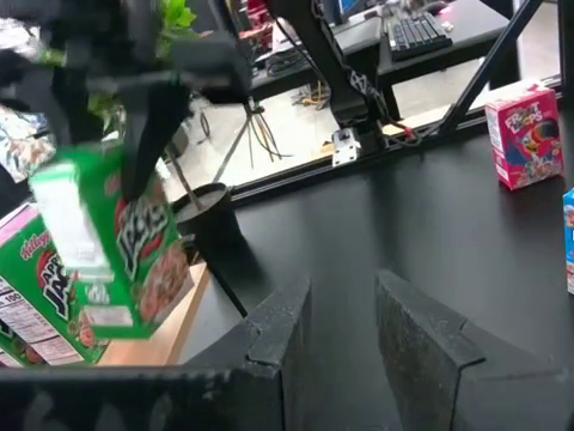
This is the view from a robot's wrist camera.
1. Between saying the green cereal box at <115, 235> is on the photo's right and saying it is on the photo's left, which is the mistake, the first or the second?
The first
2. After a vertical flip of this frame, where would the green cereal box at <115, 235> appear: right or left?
Left
